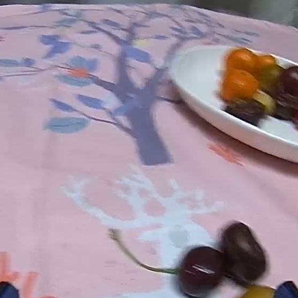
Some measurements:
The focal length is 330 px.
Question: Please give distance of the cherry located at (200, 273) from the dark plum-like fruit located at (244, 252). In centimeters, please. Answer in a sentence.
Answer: The vector from the cherry located at (200, 273) to the dark plum-like fruit located at (244, 252) has a length of 2.6 centimeters.

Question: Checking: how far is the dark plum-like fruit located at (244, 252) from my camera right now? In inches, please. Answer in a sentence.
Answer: The dark plum-like fruit located at (244, 252) sits 6.5 inches from the camera.

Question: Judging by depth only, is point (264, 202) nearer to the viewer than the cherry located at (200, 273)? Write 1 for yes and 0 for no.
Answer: 0

